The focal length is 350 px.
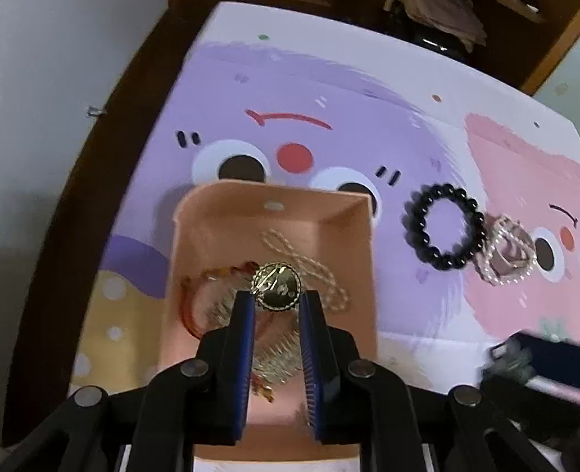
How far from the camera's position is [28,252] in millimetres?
699

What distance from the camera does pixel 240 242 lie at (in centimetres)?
25.5

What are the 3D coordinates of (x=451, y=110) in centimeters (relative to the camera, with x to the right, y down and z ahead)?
(20.3, -15.2, 37.7)

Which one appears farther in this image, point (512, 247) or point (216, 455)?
point (512, 247)

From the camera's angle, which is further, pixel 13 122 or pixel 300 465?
pixel 13 122

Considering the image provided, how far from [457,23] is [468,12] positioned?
118mm

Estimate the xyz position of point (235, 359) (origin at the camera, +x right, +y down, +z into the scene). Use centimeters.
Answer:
(-1.4, 3.3, 8.8)

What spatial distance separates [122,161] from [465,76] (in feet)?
3.055

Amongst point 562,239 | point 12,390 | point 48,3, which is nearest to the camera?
point 562,239

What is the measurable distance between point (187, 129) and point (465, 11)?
115.3cm

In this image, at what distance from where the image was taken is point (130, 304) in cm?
22.3

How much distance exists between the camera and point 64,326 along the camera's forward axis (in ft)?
2.406

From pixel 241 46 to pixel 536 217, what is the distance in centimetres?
40.2

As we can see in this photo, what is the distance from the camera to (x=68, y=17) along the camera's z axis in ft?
1.967

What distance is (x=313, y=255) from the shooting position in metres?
0.261

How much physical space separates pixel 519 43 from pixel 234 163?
3.212 feet

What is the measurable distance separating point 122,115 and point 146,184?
0.932 m

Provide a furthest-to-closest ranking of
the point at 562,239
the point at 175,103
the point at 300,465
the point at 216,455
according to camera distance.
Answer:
the point at 562,239, the point at 175,103, the point at 300,465, the point at 216,455

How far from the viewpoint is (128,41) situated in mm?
977

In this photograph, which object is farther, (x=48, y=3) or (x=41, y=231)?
(x=41, y=231)

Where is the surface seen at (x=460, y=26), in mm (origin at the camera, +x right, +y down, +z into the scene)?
(567, -665, 875)

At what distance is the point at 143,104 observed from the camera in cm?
104.4

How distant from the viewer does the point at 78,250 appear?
81.5 cm
